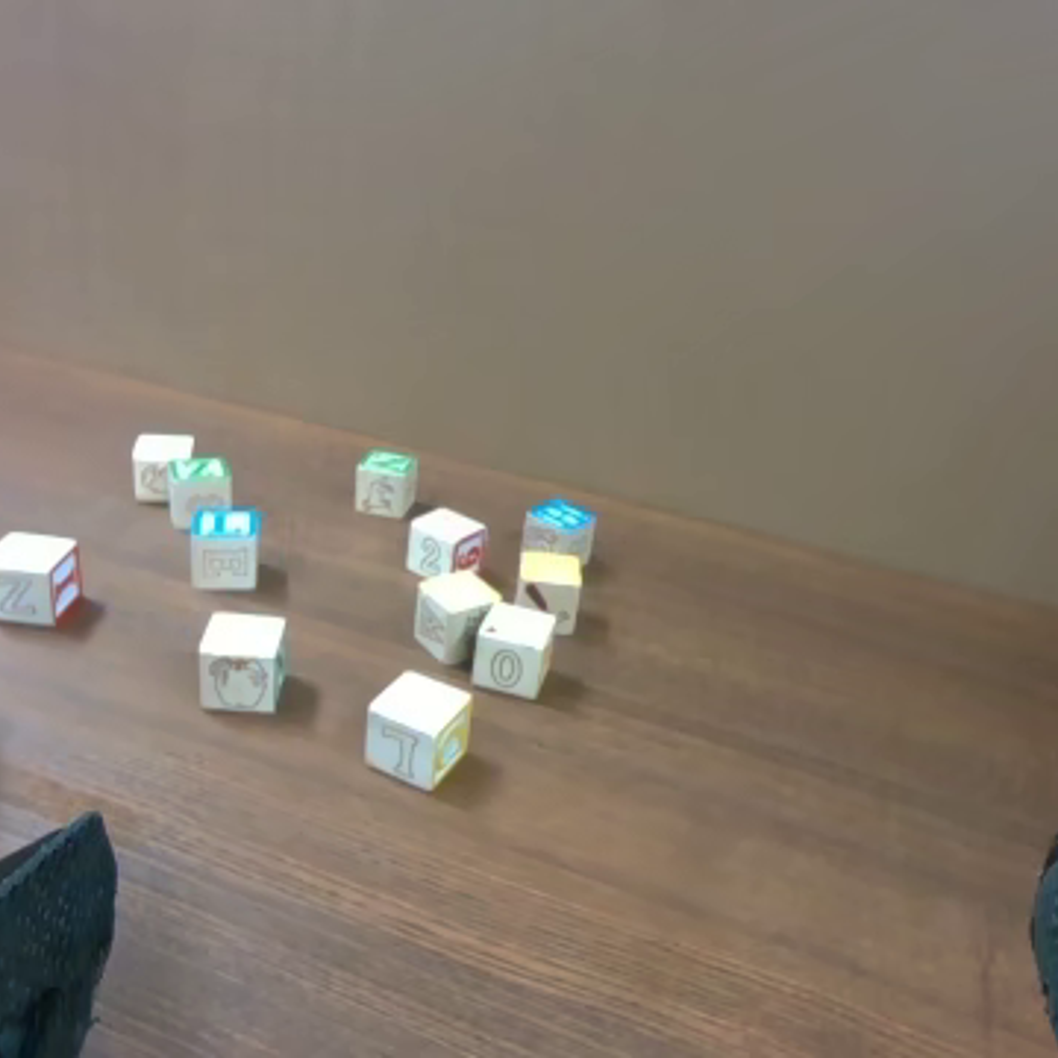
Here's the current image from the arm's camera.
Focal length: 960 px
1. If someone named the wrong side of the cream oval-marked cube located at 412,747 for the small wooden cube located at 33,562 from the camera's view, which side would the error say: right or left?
right
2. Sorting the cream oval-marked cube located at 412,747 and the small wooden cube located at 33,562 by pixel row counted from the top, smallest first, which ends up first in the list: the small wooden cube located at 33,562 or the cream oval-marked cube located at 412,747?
the small wooden cube
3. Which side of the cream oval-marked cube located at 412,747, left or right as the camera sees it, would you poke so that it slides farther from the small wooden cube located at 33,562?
left
